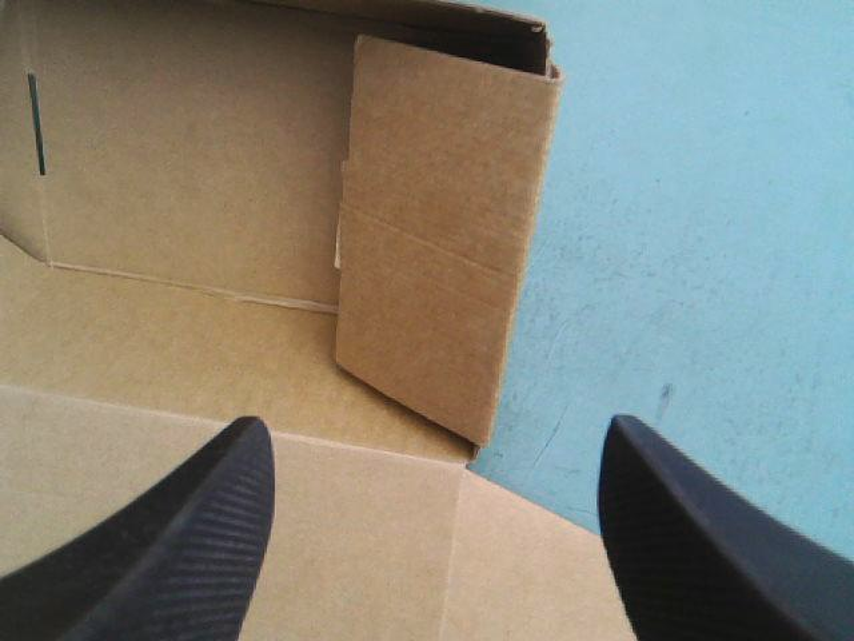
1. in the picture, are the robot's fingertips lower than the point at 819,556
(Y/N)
N
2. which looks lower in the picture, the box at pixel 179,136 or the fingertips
the fingertips
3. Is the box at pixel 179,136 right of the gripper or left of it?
left
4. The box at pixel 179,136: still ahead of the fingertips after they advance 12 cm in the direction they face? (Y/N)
Y
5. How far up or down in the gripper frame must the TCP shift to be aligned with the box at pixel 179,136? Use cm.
up by 2.1 cm
